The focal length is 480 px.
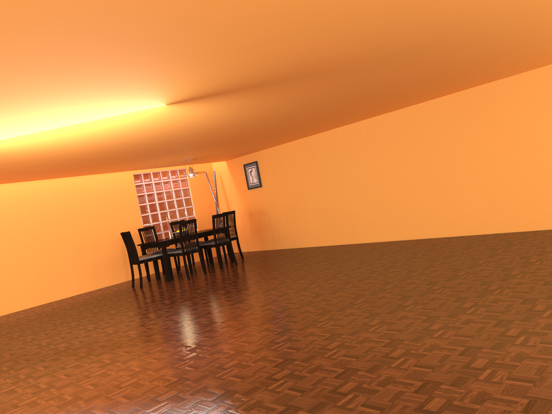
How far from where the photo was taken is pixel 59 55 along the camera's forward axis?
2203mm

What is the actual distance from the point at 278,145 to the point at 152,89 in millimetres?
4842

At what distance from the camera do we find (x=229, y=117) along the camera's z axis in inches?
178

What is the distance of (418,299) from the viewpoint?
132 inches

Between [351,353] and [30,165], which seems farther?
[30,165]

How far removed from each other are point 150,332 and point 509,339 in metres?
2.68

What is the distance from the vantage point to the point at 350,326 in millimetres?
3024

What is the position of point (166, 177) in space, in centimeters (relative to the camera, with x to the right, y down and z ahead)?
(-193, -52, 845)

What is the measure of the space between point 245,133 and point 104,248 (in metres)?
3.28

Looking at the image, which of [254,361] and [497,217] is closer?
[254,361]

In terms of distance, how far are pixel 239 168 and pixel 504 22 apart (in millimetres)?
5983

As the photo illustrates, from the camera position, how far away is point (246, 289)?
16.3 ft

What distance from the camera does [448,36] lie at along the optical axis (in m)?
3.12

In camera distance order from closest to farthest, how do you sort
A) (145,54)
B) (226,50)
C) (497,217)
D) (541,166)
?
(145,54) → (226,50) → (541,166) → (497,217)

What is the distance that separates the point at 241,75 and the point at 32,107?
4.32 ft

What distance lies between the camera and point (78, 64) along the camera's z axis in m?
2.37

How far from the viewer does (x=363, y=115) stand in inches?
242

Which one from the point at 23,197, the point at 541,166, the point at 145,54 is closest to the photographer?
the point at 145,54

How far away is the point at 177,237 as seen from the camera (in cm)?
698

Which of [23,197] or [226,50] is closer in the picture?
[226,50]

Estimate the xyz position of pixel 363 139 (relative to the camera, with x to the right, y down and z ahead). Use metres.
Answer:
(1.22, -0.94, 6.68)

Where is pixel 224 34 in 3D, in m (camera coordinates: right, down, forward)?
(-0.25, -0.84, 2.33)

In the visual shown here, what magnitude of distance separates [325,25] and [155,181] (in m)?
6.30
